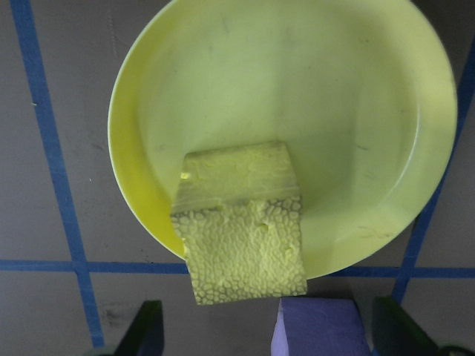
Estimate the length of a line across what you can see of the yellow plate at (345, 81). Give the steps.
Physical size ≈ 18.4 cm
Opposite edges: (109, 138), (453, 138)
Size in pixels = 453 - 109 = 344 px
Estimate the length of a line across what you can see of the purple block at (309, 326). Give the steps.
Physical size ≈ 6.2 cm
Opposite edges: (276, 326), (363, 326)
Size in pixels = 363 - 276 = 87 px
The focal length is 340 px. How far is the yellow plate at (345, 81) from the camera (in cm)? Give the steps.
Depth = focal length * physical size / size in pixels = 340 * 18.4 / 344 = 18.2 cm
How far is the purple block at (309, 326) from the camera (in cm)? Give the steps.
Depth = focal length * physical size / size in pixels = 340 * 6.2 / 87 = 24.2 cm
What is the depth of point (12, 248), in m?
0.238
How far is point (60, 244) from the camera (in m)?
0.237
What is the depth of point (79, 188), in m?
0.217
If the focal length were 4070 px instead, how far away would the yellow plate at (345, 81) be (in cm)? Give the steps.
Depth = focal length * physical size / size in pixels = 4070 * 18.4 / 344 = 217.7 cm
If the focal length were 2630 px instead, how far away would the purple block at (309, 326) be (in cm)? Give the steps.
Depth = focal length * physical size / size in pixels = 2630 * 6.2 / 87 = 187.4 cm
